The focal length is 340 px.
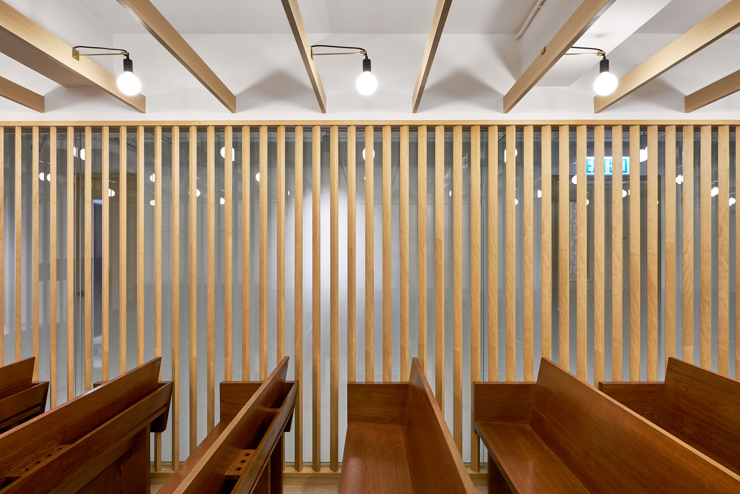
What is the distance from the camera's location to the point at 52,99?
230 centimetres

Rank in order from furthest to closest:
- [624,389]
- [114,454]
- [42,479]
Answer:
1. [624,389]
2. [114,454]
3. [42,479]

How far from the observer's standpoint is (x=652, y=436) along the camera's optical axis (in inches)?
46.5

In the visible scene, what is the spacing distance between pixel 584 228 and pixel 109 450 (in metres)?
2.89

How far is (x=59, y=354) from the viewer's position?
235cm

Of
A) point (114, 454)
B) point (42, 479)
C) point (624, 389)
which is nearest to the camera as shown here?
point (42, 479)

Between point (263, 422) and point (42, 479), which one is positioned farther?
point (263, 422)

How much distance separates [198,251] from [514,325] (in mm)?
2175

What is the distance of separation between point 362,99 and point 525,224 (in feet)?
4.48

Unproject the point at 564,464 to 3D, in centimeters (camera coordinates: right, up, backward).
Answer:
(91, -102, -159)

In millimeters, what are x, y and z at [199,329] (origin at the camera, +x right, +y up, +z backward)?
(-1166, -565, -2324)

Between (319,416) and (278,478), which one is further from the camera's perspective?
(319,416)

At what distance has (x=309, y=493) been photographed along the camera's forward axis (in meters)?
2.14

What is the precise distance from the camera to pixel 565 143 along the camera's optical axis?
88.7 inches

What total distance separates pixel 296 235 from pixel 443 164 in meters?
1.09

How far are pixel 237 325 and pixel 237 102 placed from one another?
152cm

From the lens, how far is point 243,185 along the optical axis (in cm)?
228

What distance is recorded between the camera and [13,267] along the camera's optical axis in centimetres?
239

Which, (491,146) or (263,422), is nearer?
(263,422)

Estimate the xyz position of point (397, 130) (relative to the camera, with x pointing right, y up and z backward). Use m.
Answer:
(0.19, 0.79, -2.32)

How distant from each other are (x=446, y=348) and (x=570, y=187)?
4.50 feet

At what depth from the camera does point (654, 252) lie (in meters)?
2.23

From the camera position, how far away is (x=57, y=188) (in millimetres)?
2352
